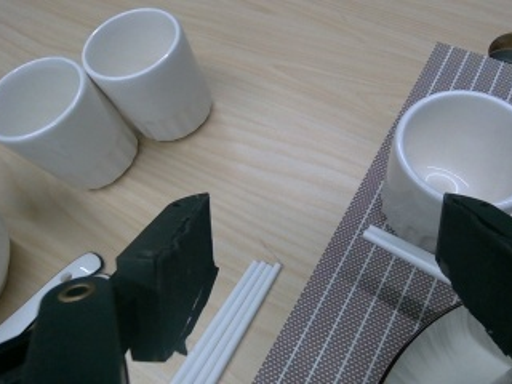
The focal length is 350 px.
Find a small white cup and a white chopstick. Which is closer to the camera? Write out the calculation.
Small white cup: pixel (64, 148), depth ≈ 19.9 cm
White chopstick: pixel (404, 250), depth ≈ 16.7 cm
Depths: 16.7 < 19.9
Closer to the camera: white chopstick
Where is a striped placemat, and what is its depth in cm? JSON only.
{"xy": [370, 298], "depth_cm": 19.4}
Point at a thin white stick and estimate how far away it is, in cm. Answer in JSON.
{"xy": [236, 332], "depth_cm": 19.2}
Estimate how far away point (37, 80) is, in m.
0.22
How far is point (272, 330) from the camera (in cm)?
19.2
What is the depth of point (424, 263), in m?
0.16
